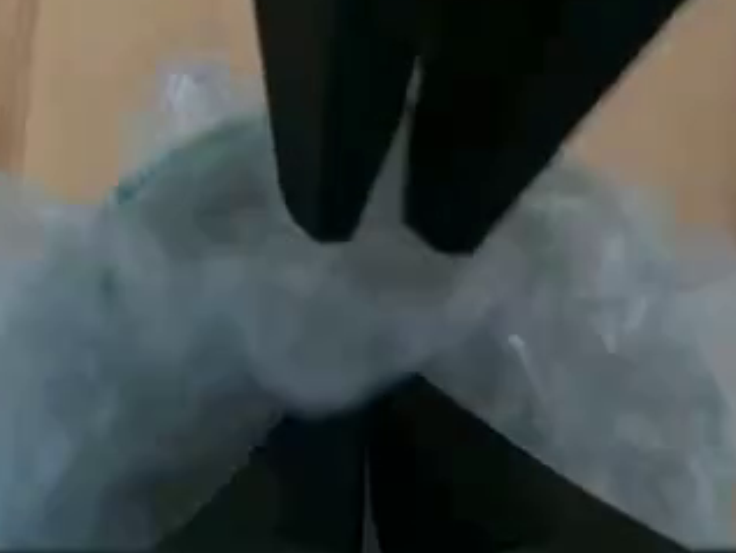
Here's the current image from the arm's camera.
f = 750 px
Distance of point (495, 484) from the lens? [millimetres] I'd say 69 millimetres.
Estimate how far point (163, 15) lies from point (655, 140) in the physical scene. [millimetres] Around 136 millimetres, point to point.
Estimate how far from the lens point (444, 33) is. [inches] Around 3.2 inches.
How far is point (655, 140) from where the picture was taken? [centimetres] Depth: 21.4 centimetres.
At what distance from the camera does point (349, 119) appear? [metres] Roughly 0.069 metres from the viewpoint.
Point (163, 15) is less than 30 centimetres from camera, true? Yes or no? yes
